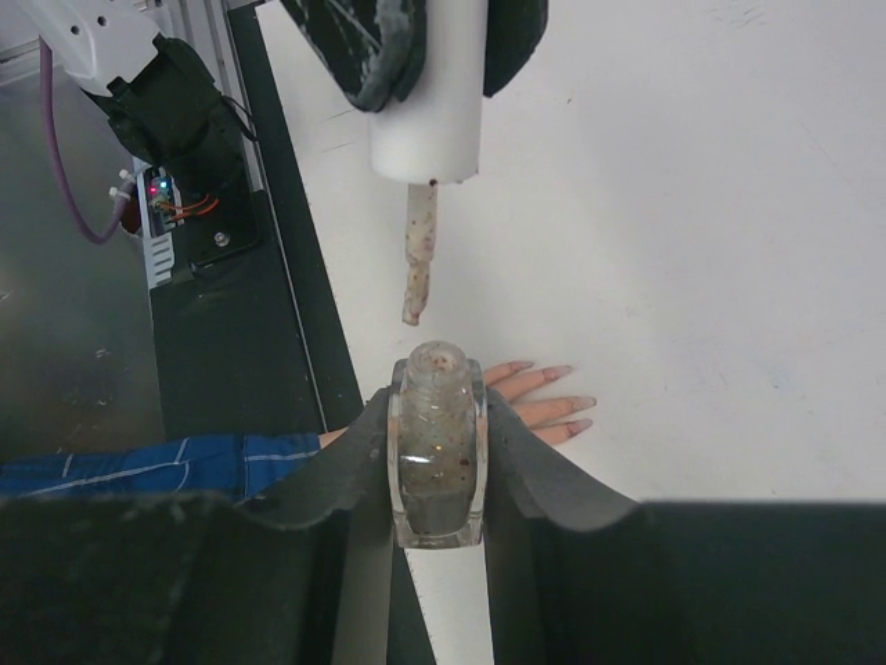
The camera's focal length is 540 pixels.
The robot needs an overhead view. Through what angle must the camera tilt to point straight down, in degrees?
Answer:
24
